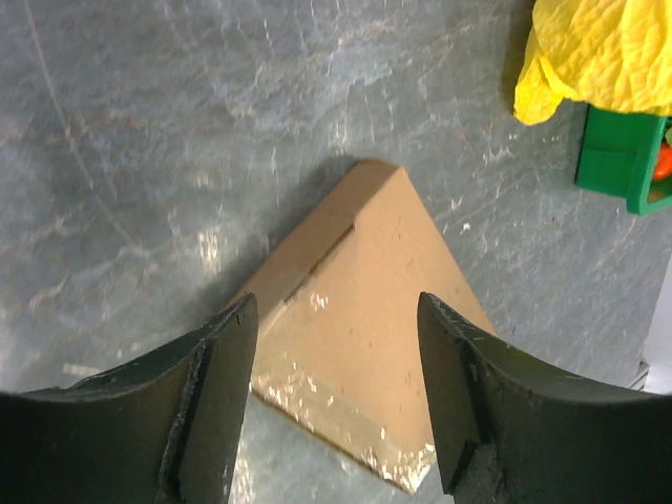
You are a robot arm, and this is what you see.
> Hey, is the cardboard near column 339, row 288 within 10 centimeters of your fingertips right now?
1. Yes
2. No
1
